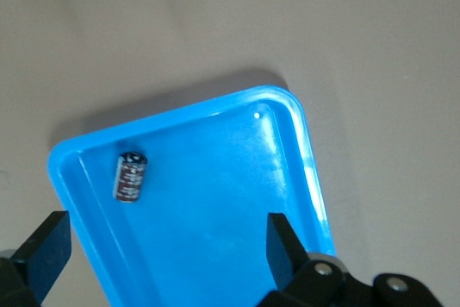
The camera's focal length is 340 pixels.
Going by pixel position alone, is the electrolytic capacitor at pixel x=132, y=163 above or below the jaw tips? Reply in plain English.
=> The electrolytic capacitor at pixel x=132, y=163 appears above the jaw tips in the photo.
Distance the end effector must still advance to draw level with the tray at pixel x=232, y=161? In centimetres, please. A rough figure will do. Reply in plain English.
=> Roughly 19cm.
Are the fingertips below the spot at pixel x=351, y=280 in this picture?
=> No.
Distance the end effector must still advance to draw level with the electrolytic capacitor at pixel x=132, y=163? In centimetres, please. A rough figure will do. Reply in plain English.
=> Roughly 17cm.
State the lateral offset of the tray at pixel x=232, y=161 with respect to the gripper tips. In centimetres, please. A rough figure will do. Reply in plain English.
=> Just about 6cm to the right.
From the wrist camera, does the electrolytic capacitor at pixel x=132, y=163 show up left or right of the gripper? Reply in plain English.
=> The answer is left.
